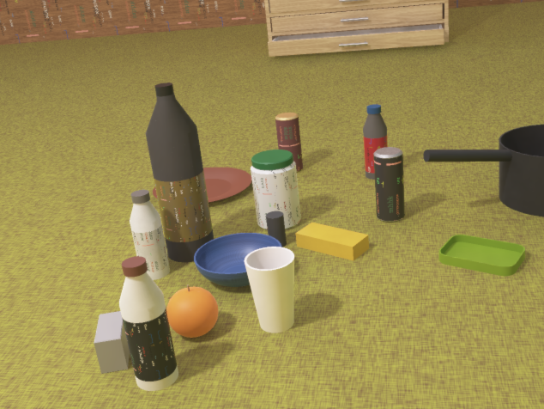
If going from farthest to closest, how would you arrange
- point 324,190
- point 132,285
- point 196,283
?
point 324,190 → point 196,283 → point 132,285

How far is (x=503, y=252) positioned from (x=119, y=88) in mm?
1897

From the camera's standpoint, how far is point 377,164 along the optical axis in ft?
4.021

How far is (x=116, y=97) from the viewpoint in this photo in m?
2.502

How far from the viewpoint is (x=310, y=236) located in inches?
46.47

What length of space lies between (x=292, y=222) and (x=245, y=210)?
0.477 feet

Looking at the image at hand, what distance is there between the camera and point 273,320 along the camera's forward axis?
0.952m

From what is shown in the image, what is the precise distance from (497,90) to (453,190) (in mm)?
800

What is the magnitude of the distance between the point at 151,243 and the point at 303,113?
100.5 cm

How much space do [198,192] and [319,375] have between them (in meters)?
0.427

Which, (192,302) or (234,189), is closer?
(192,302)

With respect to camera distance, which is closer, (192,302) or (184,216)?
(192,302)

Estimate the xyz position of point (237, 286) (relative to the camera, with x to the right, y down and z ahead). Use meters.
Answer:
(-0.056, 0.131, 1.076)

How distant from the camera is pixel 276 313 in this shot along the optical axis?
947 millimetres

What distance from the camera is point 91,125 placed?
2.166 metres

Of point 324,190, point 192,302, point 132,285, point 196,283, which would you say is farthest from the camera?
point 324,190

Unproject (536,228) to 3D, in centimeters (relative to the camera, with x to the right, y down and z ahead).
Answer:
(46.5, 4.1, 117.8)

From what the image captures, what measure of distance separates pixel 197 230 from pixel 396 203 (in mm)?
371

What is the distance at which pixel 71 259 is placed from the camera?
1257 millimetres

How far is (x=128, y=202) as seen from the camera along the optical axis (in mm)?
1499

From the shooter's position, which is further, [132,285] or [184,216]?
[184,216]

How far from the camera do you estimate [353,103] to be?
6.799ft

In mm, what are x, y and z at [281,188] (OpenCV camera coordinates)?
(18, -29, 1240)
